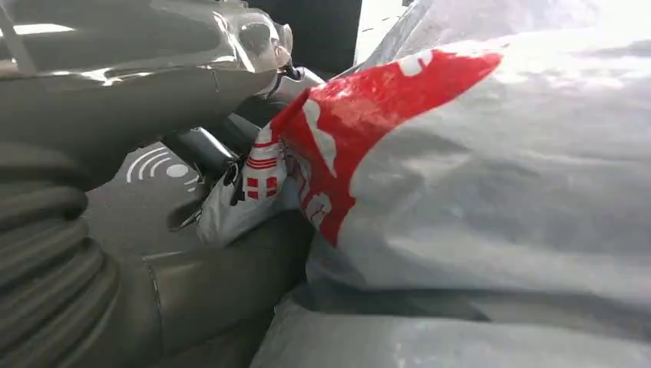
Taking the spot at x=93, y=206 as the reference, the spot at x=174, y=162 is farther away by 0.042 m.
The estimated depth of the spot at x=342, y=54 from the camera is 0.321 m.
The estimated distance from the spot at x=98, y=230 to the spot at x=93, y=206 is 0.022 m.
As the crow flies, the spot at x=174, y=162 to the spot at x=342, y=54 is 0.189 m.
